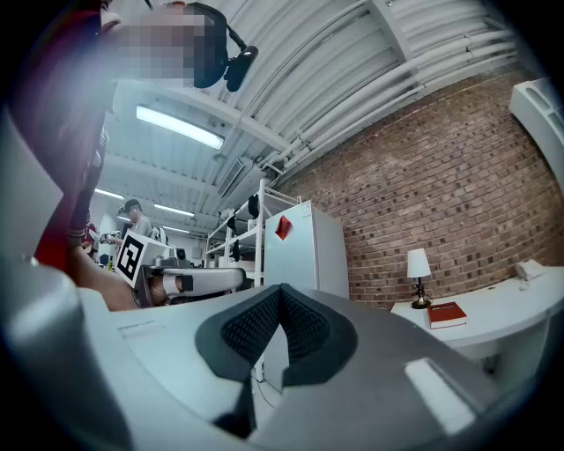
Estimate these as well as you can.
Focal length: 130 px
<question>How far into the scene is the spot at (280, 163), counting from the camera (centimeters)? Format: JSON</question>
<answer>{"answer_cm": 230}</answer>
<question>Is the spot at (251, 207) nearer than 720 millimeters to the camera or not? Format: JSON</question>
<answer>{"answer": false}</answer>
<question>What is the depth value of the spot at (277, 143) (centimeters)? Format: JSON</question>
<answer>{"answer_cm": 193}</answer>
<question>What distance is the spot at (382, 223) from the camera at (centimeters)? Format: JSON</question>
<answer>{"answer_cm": 108}</answer>
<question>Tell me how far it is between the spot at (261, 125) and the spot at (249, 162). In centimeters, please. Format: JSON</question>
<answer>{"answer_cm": 82}</answer>
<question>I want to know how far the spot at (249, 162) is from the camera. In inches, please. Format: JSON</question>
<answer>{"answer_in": 97}</answer>
